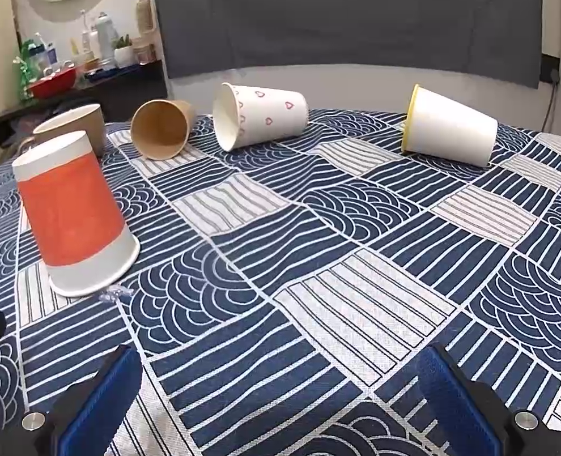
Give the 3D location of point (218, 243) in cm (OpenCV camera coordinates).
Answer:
(-4.2, 1.0, 23.5)

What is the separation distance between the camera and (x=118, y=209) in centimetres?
21.3

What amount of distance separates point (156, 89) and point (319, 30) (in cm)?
53.4

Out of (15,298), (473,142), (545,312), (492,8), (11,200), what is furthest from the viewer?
(492,8)

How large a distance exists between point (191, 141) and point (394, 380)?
368 millimetres

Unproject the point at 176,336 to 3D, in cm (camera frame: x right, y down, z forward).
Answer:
(-5.4, 5.5, 16.8)

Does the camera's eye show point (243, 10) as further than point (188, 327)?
Yes

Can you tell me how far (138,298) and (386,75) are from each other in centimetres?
91.3

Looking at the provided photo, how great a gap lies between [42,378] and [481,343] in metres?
0.231

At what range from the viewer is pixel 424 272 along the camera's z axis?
0.195 meters

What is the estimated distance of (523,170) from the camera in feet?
1.014

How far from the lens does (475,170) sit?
31.0 centimetres

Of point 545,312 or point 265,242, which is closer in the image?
point 545,312

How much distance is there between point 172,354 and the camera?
0.158 meters

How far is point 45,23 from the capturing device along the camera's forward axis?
37.04 inches

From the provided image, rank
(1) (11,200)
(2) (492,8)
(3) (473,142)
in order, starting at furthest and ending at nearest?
(2) (492,8) > (1) (11,200) > (3) (473,142)

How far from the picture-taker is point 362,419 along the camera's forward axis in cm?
12.4

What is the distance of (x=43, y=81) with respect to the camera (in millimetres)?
815

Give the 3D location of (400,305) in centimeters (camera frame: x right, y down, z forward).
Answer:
(6.4, 4.0, 17.5)

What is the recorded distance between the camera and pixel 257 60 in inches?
36.95

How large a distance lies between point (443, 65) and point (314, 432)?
982 millimetres

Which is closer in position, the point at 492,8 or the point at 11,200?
the point at 11,200

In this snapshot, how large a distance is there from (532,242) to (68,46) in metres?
1.390
